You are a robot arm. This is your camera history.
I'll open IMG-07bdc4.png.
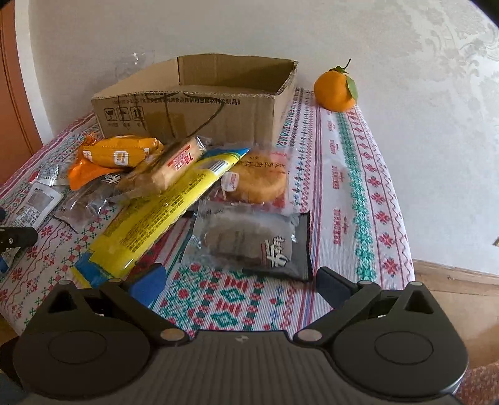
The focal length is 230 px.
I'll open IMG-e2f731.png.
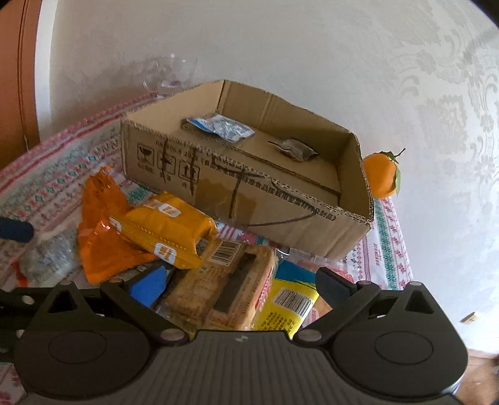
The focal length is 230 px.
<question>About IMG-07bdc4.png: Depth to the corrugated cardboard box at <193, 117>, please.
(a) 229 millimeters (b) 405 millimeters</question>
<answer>(a)</answer>
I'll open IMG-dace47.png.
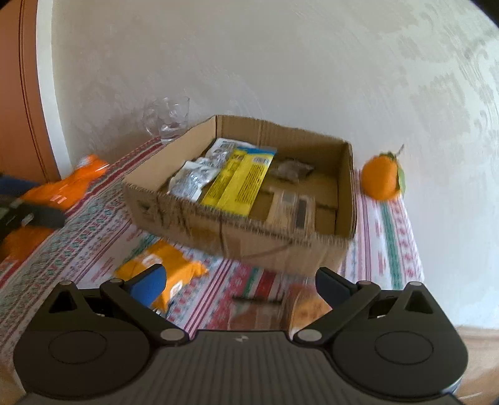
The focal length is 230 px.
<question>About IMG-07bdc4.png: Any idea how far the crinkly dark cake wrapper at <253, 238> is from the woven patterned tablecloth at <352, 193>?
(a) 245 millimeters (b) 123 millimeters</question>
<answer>(b)</answer>
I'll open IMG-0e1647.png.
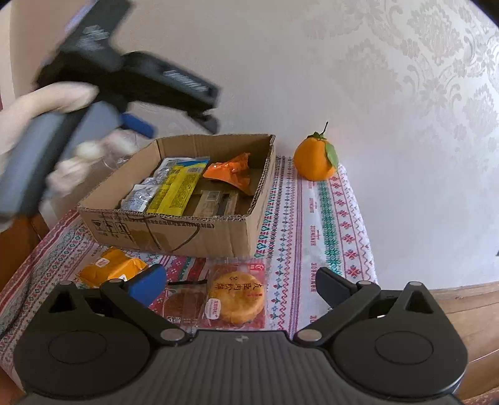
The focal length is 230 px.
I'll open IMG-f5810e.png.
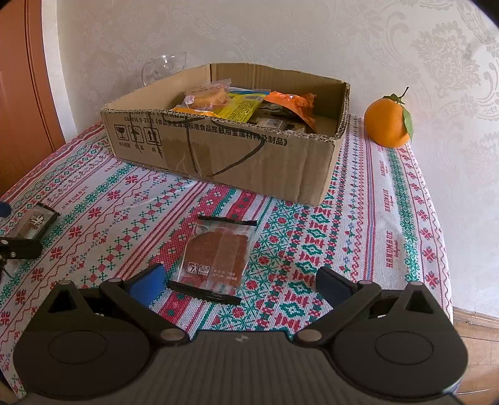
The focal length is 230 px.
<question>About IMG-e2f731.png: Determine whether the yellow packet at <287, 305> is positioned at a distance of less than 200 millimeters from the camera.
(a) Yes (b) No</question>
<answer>(a)</answer>
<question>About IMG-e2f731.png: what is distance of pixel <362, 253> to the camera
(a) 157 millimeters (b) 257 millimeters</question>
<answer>(b)</answer>
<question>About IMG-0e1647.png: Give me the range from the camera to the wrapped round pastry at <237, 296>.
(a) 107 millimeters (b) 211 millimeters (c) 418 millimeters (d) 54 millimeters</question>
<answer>(b)</answer>
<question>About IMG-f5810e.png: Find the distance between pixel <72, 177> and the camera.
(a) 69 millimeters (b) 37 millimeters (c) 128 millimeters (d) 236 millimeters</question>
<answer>(d)</answer>
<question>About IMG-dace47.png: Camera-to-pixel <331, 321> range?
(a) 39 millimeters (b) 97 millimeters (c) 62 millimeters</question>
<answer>(c)</answer>
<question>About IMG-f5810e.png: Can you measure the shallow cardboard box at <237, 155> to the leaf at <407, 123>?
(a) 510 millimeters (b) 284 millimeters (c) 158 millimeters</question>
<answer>(b)</answer>
